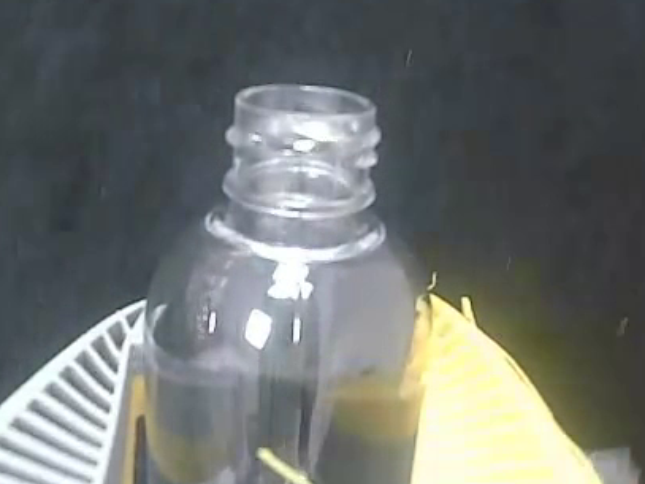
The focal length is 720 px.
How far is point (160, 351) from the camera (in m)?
0.105
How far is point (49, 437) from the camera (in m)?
0.095
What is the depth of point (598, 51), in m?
0.220
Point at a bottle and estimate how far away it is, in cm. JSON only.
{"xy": [284, 307], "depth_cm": 10.0}
